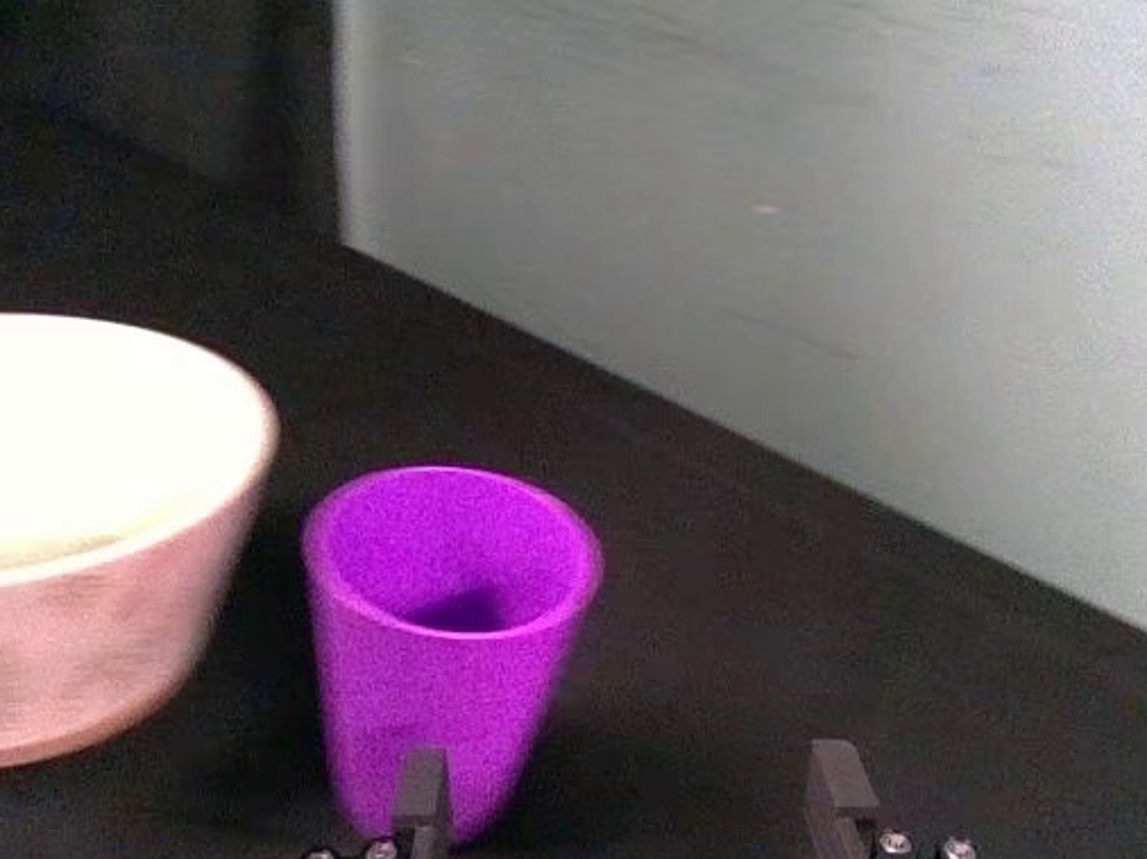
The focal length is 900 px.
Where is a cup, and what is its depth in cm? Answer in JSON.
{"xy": [449, 574], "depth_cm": 25.1}
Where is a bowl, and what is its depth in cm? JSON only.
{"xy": [57, 472], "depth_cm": 28.5}
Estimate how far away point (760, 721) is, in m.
0.30
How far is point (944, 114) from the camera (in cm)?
61.6
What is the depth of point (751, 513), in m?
0.40
